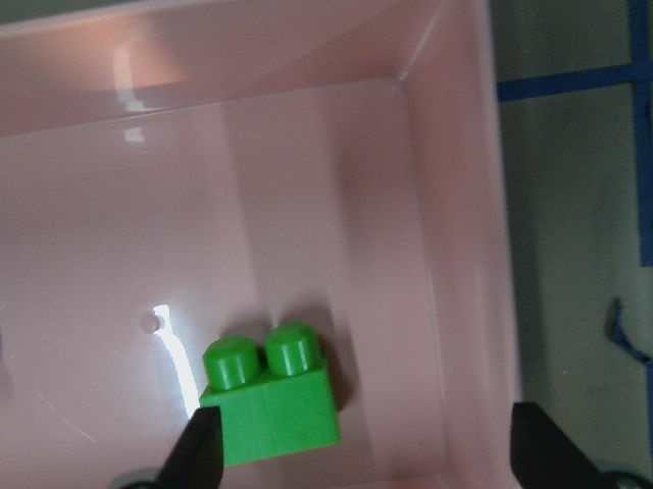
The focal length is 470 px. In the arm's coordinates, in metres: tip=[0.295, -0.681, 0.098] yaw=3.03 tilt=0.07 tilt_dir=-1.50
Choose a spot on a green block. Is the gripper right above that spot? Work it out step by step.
Green block: at (275, 397)
Going straight down, the gripper lands at: (353, 342)
Offset right in the image: about -0.039 m
Offset up in the image: about -0.019 m
Image right, in the arm's axes = (cos(yaw), sin(yaw)) = (cos(3.03), sin(3.03)) = (-0.994, 0.111)
Image up, in the arm's axes = (-sin(yaw), cos(yaw)) = (-0.111, -0.994)
Move = offset right * image right + offset up * image up = -0.039 * (-0.994, 0.111) + (-0.019) * (-0.111, -0.994) = (0.041, 0.015) m
Target = tip + move = (0.295, -0.681) + (0.041, 0.015) = (0.336, -0.666) m
Distance to move = sqrt(0.041^2 + 0.015^2) = 0.044 m
Lined up (within 0.02 m)? 0.044 >= 0.02, so no
